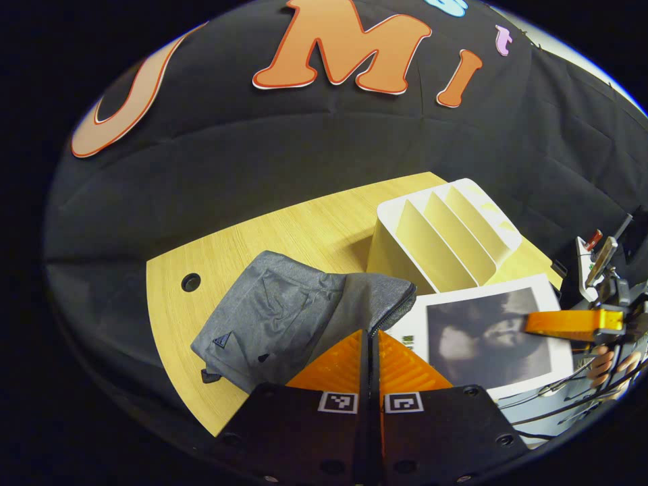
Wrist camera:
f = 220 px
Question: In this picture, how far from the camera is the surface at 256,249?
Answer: 52.9 cm

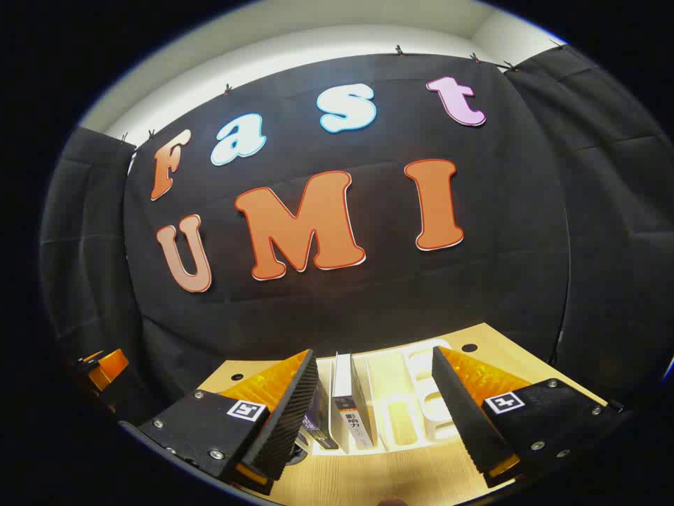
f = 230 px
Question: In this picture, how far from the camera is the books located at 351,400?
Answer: 26.6 cm

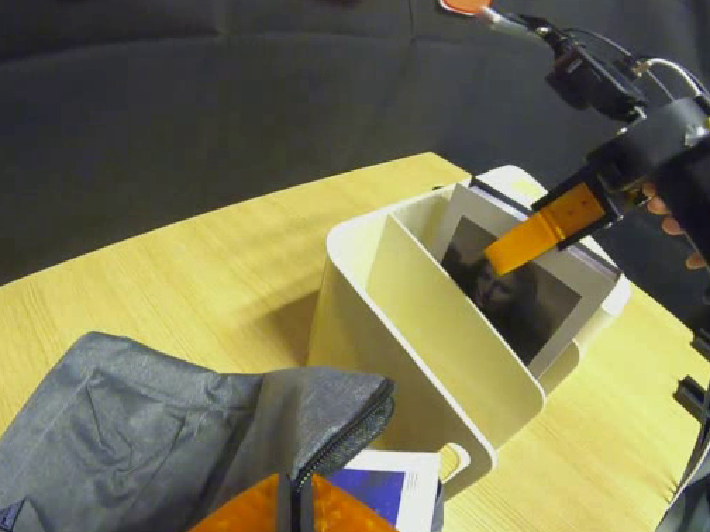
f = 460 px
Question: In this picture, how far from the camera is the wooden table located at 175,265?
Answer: 54.9 cm

